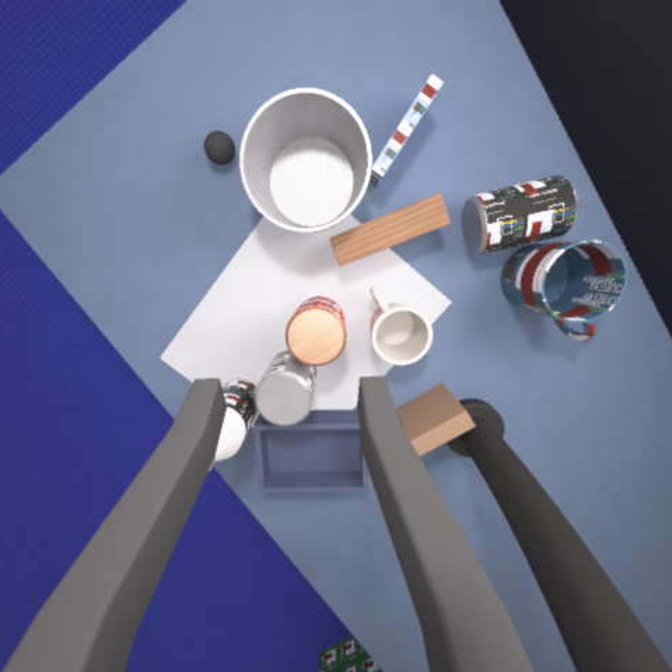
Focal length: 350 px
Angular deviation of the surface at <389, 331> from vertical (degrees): 90
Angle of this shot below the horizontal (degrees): 77
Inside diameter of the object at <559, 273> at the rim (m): 0.088
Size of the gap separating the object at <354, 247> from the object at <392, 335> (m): 0.041
